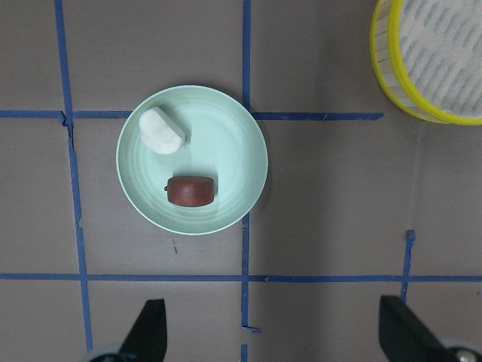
Query: With depth held fixed, what translation aligns the gripper with the white bun @ (162, 130)? In mm, please. Positive means right and down.
Result: (-120, -90)
Query: Need the vertical delta between the gripper's pointing axis and the brown bun @ (190, 191) in end-effector coordinates. In mm, please. Use signs: + is down.
Result: -11
Query: Camera view: the brown bun @ (190, 191) left or right of the gripper?
Result: left
Query: Please estimate how far the white bun @ (162, 130) lies ahead of the gripper tips along its pointing axis. In mm, please.
Result: 305
